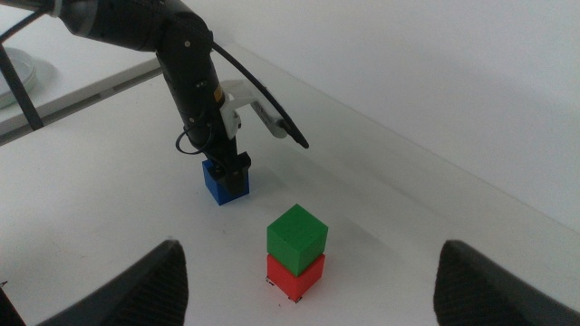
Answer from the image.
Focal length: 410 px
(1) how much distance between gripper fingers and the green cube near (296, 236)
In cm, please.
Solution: The separation between the fingertips and the green cube near (296, 236) measures 33.1 centimeters.
